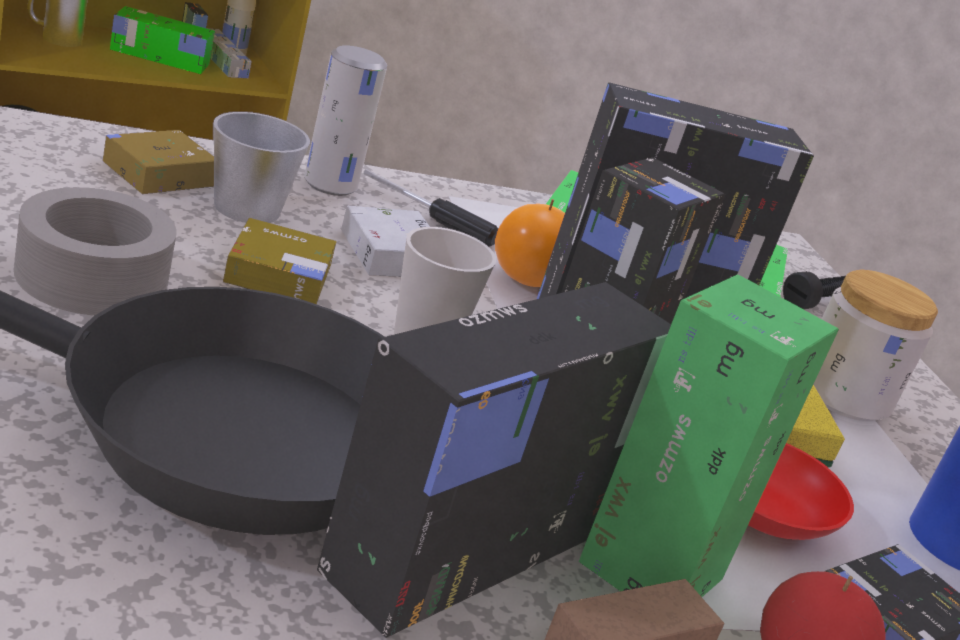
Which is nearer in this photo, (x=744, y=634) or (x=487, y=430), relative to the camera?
(x=487, y=430)

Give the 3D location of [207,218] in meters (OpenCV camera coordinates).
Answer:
(-0.236, -0.088, 1.067)

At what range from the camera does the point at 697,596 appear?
70.3 cm

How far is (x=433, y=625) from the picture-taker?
69.9 cm

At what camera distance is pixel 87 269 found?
34.07 inches

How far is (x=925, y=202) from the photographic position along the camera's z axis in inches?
127.15

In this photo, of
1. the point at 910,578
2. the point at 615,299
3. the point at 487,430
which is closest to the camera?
the point at 487,430

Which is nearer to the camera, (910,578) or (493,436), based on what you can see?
(493,436)

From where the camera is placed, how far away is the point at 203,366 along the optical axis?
0.858 m

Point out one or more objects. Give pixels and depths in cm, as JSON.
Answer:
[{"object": "cup", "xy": [253, 169], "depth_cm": 104.6}]

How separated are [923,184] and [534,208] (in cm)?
240.6

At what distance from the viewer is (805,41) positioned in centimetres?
318.3

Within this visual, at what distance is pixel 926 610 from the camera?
0.791 meters

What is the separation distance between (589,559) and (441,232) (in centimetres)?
30.1

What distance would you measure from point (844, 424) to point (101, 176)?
2.227 ft

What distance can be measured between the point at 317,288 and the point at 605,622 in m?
0.414

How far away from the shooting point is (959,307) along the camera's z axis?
330.0 cm

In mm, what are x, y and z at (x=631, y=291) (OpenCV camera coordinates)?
(105, -20, 855)
